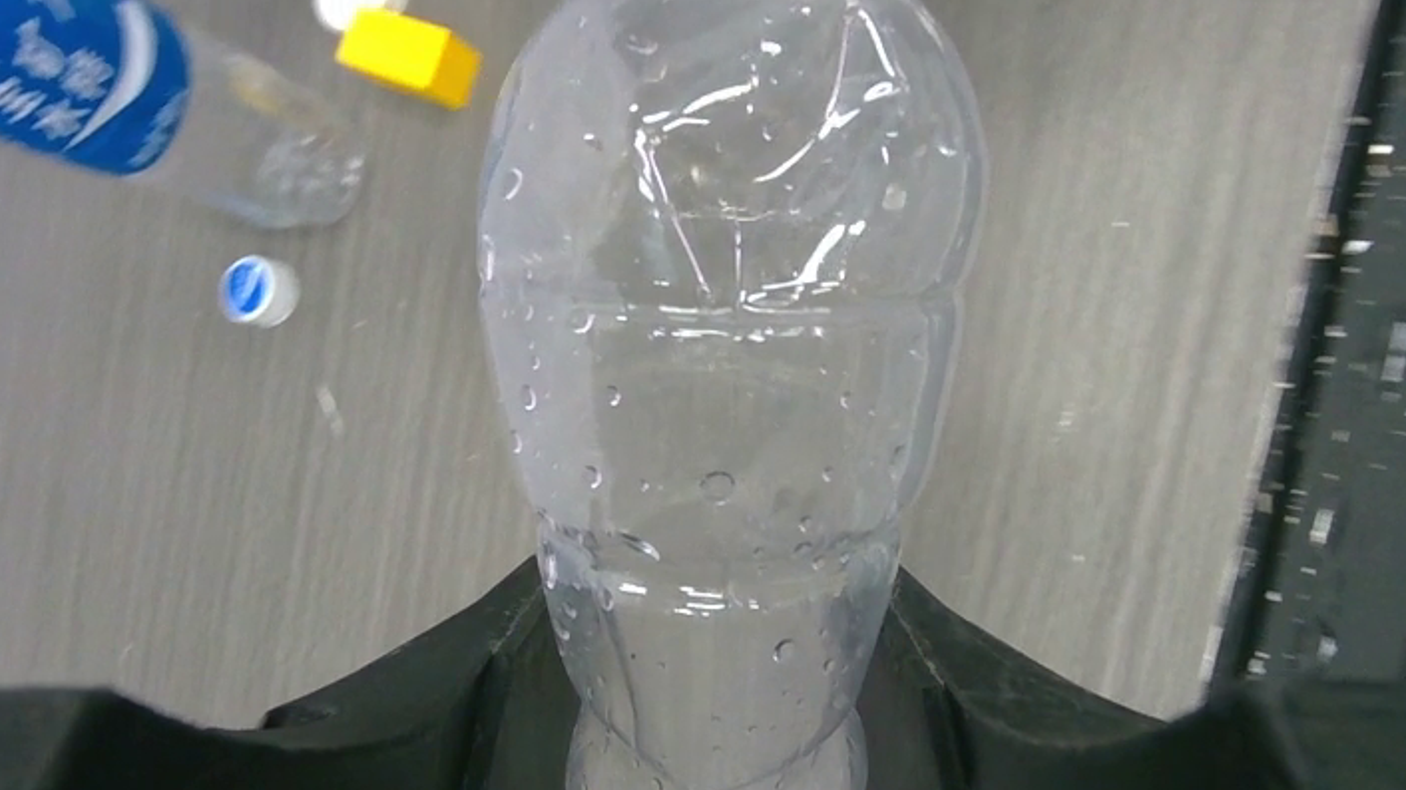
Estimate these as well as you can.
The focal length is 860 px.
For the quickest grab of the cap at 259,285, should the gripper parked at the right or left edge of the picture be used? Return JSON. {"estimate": "left"}
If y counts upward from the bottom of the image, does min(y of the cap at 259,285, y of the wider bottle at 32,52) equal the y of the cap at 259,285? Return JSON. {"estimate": "yes"}
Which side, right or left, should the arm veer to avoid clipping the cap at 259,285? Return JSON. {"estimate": "right"}
